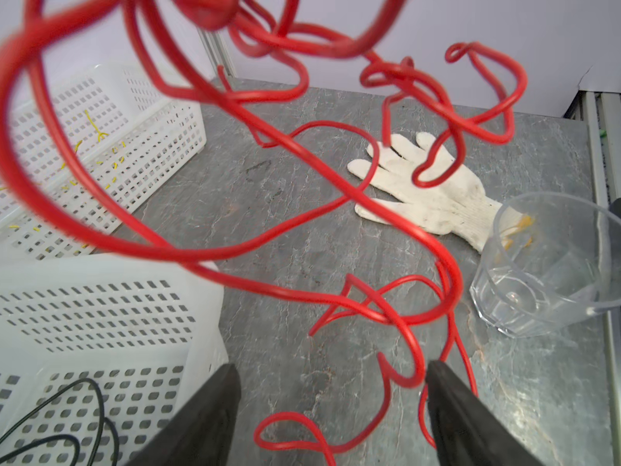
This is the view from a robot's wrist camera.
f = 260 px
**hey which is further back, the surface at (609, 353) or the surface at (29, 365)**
The surface at (29, 365)

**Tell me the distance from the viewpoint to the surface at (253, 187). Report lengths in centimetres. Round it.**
38 centimetres

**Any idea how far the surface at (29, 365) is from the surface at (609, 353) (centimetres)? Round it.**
50 centimetres

